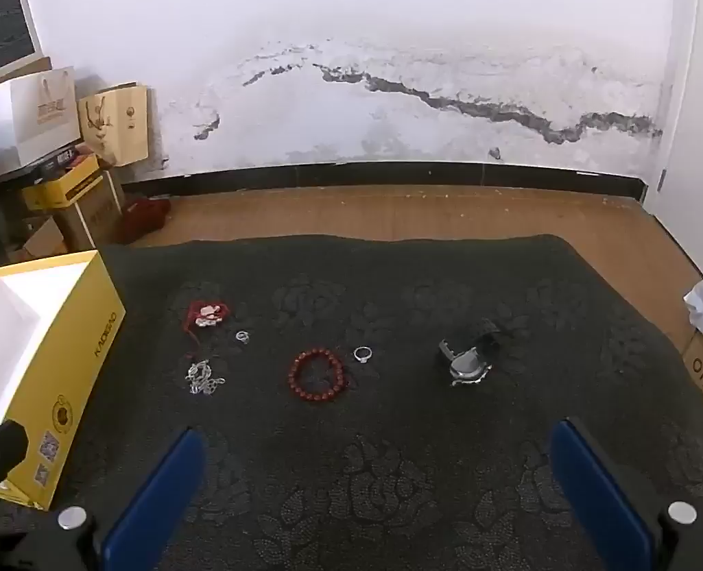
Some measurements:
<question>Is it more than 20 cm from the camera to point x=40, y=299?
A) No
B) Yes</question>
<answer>B</answer>
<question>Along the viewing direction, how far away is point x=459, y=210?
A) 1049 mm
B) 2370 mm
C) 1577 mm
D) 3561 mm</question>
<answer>C</answer>
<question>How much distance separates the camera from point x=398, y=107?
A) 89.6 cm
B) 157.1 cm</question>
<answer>B</answer>
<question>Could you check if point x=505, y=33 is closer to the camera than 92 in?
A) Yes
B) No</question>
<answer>A</answer>
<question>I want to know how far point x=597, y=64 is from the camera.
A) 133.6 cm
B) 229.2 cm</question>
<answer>A</answer>
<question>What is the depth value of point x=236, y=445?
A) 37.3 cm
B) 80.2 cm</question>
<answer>A</answer>
